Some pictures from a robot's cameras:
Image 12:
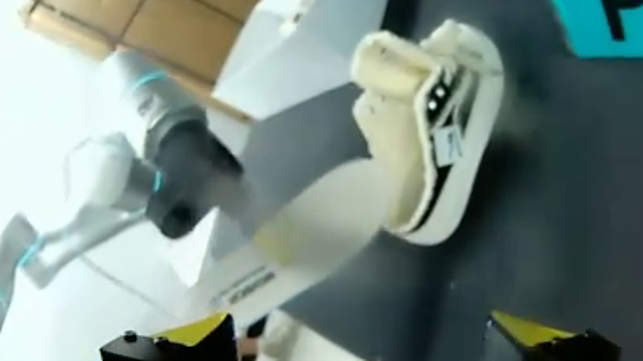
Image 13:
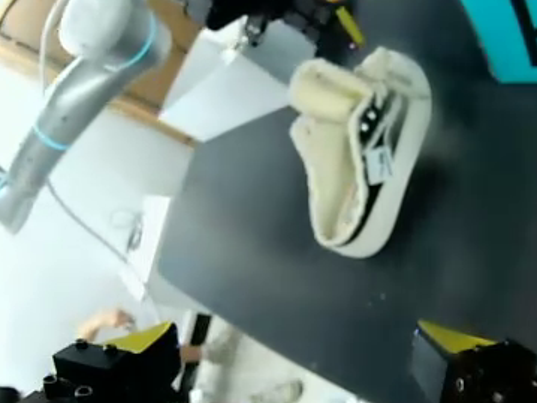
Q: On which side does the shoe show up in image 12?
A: Right
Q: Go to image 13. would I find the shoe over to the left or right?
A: Right
